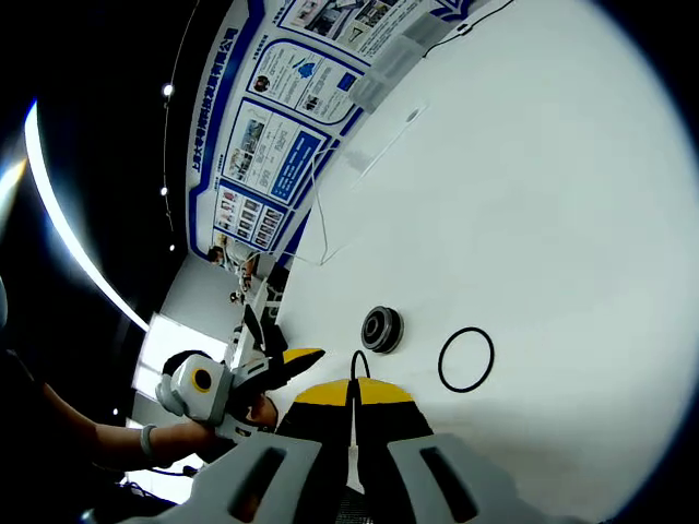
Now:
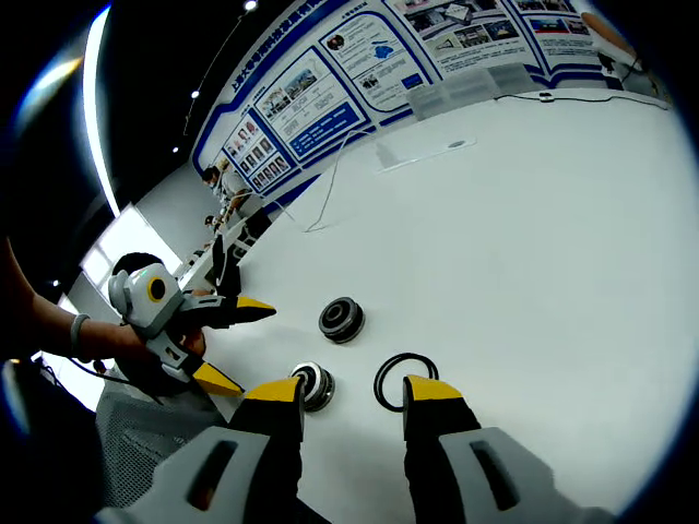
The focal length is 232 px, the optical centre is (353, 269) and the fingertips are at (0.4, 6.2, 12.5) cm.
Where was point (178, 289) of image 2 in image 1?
[225, 370]
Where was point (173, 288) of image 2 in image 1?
[218, 372]
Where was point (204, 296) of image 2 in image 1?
[252, 364]
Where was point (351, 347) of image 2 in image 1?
[401, 351]
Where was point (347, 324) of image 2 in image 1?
[388, 331]
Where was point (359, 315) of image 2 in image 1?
[395, 318]
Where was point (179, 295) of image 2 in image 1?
[227, 374]
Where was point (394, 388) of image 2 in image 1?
[457, 370]
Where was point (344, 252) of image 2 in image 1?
[360, 267]
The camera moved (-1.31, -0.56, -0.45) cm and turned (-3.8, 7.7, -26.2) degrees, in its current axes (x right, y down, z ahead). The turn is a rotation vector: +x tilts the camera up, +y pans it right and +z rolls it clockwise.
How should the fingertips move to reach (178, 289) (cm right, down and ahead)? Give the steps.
In image 1: (225, 370)
Lens distortion: too large to triangulate
Depth ≈ 21.5 cm
Right of the camera ≈ -20.6 cm
Down from the camera ≈ 2.4 cm
From the fingertips = (right, down, depth) − fingertips = (-20.6, 2.4, 21.5) − (0.4, 6.2, 12.5) = (-21.0, -3.8, 9.0) cm
Is that point where the fingertips would close? no
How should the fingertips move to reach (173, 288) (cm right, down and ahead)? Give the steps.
In image 1: (218, 372)
Lens distortion: too large to triangulate
Depth ≈ 20.6 cm
Right of the camera ≈ -20.7 cm
Down from the camera ≈ 2.2 cm
From the fingertips = (right, down, depth) − fingertips = (-20.7, 2.2, 20.6) − (0.4, 6.2, 12.5) = (-21.1, -4.0, 8.1) cm
Is that point where the fingertips would close? no
